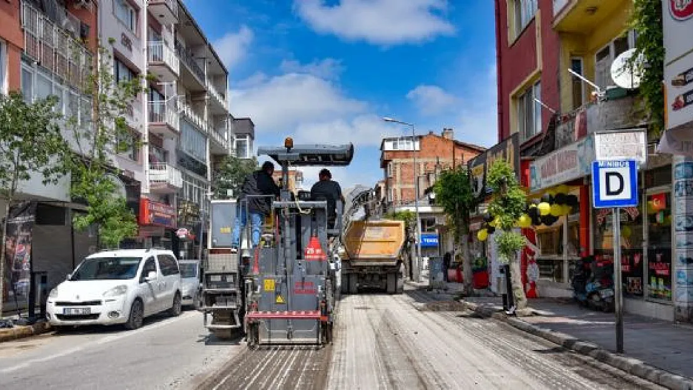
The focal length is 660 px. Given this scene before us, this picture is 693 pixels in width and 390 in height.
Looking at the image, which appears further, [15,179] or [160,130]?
[160,130]

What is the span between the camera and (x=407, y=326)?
1401cm

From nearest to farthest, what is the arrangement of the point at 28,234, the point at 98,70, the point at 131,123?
the point at 28,234, the point at 98,70, the point at 131,123

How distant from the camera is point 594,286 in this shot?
15.1 meters

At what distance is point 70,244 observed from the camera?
2341 centimetres

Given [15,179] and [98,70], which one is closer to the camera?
[15,179]

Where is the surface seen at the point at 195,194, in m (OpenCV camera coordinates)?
(-9.37, -0.04, 40.56)

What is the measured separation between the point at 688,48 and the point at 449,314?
1084 cm

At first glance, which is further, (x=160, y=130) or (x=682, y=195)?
(x=160, y=130)

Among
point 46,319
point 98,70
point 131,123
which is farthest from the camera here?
point 131,123

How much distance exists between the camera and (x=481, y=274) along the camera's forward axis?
88.7 ft

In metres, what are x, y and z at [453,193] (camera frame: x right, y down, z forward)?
(3.61, -0.06, 22.11)

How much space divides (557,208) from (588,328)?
4690 mm

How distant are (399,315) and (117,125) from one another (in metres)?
9.64

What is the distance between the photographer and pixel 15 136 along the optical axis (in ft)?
49.8

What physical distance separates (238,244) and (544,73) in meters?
12.2

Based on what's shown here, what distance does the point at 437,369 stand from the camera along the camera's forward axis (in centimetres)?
864

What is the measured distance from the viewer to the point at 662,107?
8.35 metres

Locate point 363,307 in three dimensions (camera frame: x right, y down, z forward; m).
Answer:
(0.51, 3.32, 19.34)

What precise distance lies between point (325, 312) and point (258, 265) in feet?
4.79

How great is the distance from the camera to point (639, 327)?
12.1m

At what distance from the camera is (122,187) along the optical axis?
23.4 meters

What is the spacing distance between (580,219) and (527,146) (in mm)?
4353
